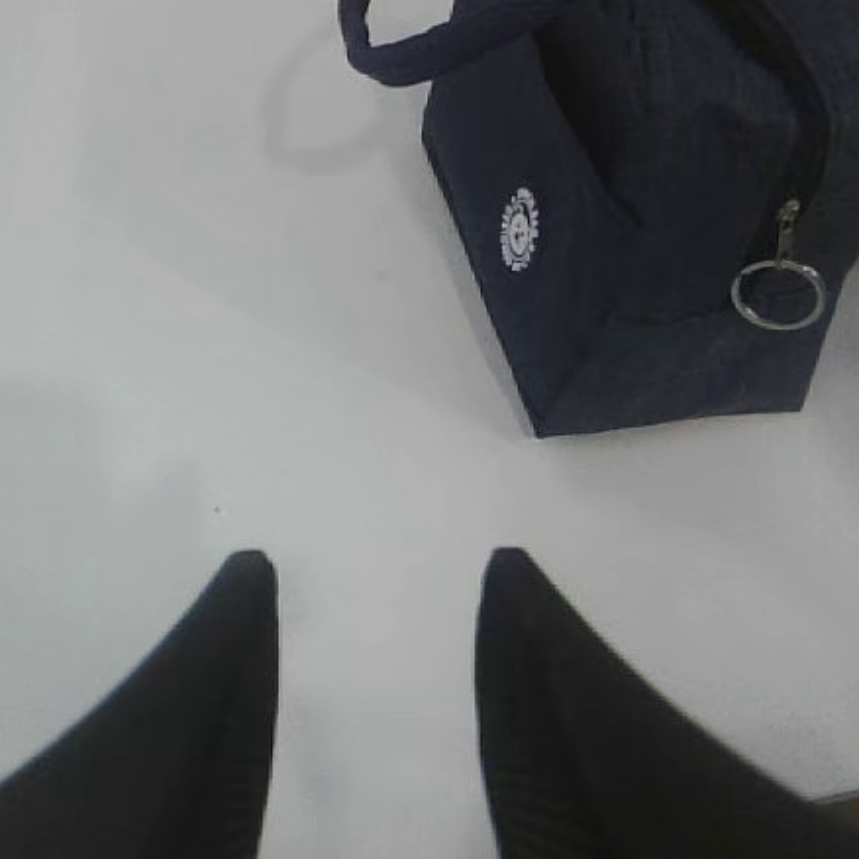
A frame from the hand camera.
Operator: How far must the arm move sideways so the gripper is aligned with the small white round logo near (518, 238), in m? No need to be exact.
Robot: right: 0.06
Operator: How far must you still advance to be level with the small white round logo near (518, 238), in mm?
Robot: 282
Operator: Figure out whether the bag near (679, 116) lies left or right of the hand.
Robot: right
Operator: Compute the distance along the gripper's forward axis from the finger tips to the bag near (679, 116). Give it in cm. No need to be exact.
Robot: 19
